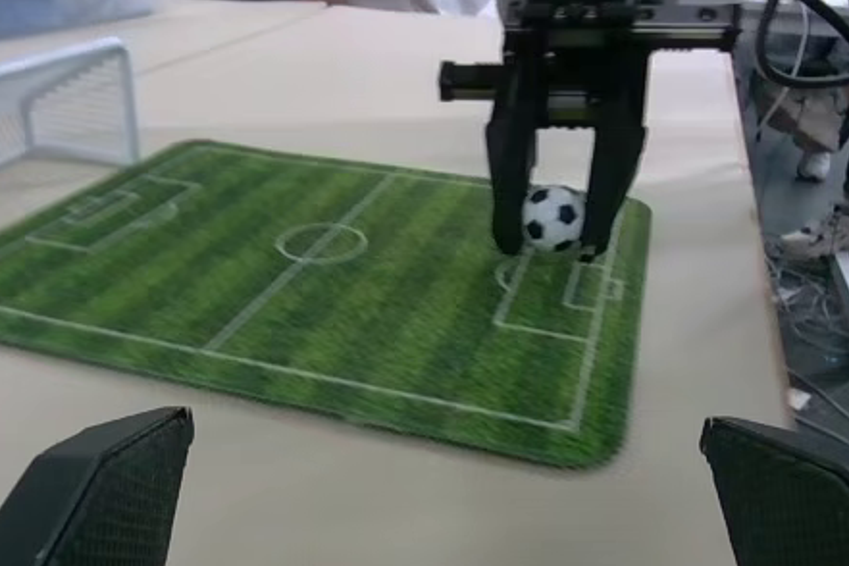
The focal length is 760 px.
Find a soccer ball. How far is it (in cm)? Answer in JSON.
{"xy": [555, 206], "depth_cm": 26.9}
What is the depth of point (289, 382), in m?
0.207
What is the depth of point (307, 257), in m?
0.275
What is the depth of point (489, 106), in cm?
46.1
